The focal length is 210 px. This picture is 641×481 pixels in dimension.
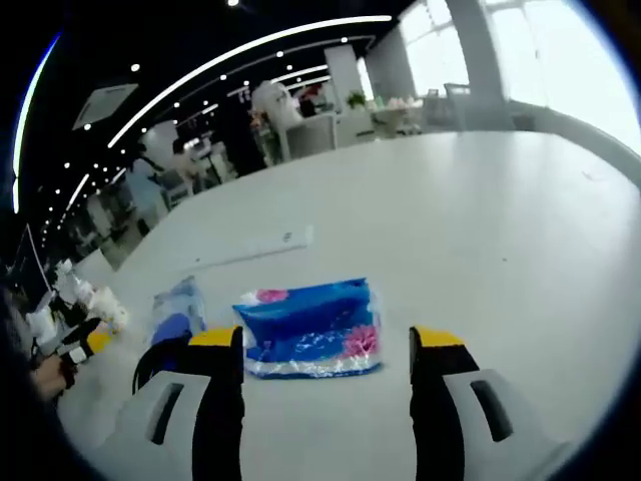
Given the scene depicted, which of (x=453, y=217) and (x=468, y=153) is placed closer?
(x=453, y=217)

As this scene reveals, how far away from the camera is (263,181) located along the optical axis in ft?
2.273

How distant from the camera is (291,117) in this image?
2.142m

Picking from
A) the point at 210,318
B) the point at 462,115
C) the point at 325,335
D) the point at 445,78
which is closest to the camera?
the point at 325,335

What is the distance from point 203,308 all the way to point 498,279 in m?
0.371

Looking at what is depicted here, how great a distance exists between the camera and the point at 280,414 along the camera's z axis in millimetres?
127

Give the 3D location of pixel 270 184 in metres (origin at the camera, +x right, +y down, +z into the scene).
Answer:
(-0.168, -0.160, 0.635)

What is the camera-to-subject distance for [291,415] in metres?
0.126

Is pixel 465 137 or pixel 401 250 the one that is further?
pixel 465 137

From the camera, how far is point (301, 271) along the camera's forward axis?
273 mm

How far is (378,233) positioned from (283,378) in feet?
0.726

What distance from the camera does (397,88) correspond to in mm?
3657

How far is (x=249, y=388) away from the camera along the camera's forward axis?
152 millimetres

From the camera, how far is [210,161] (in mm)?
3020

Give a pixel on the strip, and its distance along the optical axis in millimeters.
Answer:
(245, 250), 351 millimeters

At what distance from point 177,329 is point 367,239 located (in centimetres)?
29.0

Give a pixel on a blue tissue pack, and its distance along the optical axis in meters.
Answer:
(309, 327), 0.182 meters

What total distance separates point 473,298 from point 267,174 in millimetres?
755

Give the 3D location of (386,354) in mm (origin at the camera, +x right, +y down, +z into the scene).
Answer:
(52, 101, 156)
